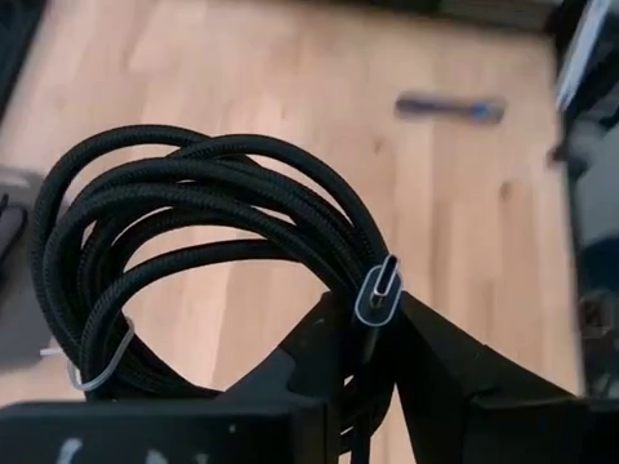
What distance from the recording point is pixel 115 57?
56.5 centimetres

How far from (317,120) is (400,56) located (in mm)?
164

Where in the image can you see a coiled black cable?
(195, 245)

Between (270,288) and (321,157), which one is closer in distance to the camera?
(270,288)

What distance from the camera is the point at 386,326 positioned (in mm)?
91

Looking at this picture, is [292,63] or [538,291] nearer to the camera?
[538,291]

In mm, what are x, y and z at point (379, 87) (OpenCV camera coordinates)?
(98, -201, 575)

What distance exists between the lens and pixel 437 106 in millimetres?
569

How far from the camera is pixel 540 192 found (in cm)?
54.0

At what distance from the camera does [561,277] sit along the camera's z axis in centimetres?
50.5

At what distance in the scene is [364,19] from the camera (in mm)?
610

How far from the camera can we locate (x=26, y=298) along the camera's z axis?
45.2 centimetres

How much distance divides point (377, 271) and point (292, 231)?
22 mm

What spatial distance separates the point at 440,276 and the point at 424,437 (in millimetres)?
443

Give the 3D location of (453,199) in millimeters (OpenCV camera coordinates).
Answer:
(186, -42, 529)

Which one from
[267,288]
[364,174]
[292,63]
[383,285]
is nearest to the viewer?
[383,285]

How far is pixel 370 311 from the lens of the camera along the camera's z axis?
9.0cm

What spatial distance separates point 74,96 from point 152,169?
539mm
